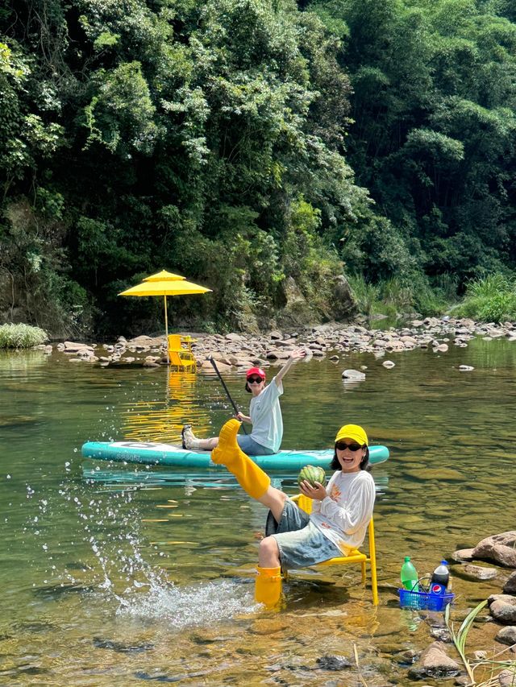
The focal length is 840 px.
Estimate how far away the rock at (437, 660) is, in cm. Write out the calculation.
Edges: (409, 670), (460, 670)
True span ≈ 21.3 cm
Apparent span = 460 - 409 = 51 px
Distance from the camera = focal length × true span / apparent span = 840 × 21.3 / 51 = 350.8 cm
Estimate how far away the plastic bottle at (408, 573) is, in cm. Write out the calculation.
Edges: (406, 556), (411, 591)
True span ≈ 18.5 cm
Apparent span = √((411 - 406)² + (591 - 556)²) = 35 px
Distance from the camera = focal length × true span / apparent span = 840 × 18.5 / 35 = 444.0 cm
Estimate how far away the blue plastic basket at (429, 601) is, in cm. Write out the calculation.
Edges: (398, 597), (452, 602)
True span ≈ 27.4 cm
Apparent span = √((452 - 398)² + (602 - 597)²) = 54 px
Distance from the camera = focal length × true span / apparent span = 840 × 27.4 / 54 = 426.2 cm
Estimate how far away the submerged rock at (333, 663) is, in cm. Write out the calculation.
Edges: (316, 663), (351, 663)
True span ≈ 14.9 cm
Apparent span = 351 - 316 = 35 px
Distance from the camera = focal length × true span / apparent span = 840 × 14.9 / 35 = 357.6 cm
